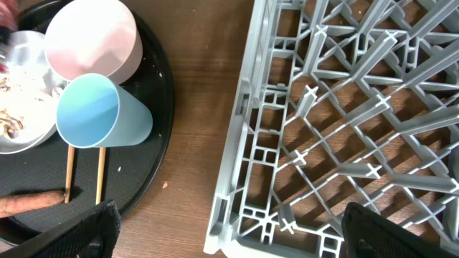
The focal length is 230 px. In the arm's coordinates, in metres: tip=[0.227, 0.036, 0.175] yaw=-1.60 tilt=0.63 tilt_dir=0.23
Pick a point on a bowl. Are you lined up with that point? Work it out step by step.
Bowl: pixel (93, 43)
Going straight down, the gripper lands at: (257, 185)
Gap right in the image ~ -0.230 m
Gap up in the image ~ 0.196 m
Image right, in the arm's axes = (cos(yaw), sin(yaw)) = (cos(-1.60), sin(-1.60)) = (-0.029, -1.000)
Image up, in the arm's axes = (-sin(yaw), cos(yaw)) = (1.000, -0.029)
Move = gap right * image right + gap up * image up = -0.230 * (-0.029, -1.000) + 0.196 * (1.000, -0.029) = (0.203, 0.224) m
Goal = tip + move = (0.227, 0.036) + (0.203, 0.224) = (0.430, 0.260) m
Distance to move = sqrt(0.203**2 + 0.224**2) = 0.302 m
Lined up (within 0.02 m)? 0.302 >= 0.02, so no
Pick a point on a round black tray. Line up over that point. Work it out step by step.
Round black tray: pixel (32, 168)
Going straight down, the gripper lands at: (257, 185)
Gap right in the image ~ -0.323 m
Gap up in the image ~ 0.017 m
Image right, in the arm's axes = (cos(yaw), sin(yaw)) = (cos(-1.60), sin(-1.60)) = (-0.029, -1.000)
Image up, in the arm's axes = (-sin(yaw), cos(yaw)) = (1.000, -0.029)
Move = gap right * image right + gap up * image up = -0.323 * (-0.029, -1.000) + 0.017 * (1.000, -0.029) = (0.026, 0.323) m
Goal = tip + move = (0.227, 0.036) + (0.026, 0.323) = (0.253, 0.359) m
Distance to move = sqrt(0.026**2 + 0.323**2) = 0.324 m
Lined up to begin with (within 0.02 m)? 0.324 >= 0.02, so no
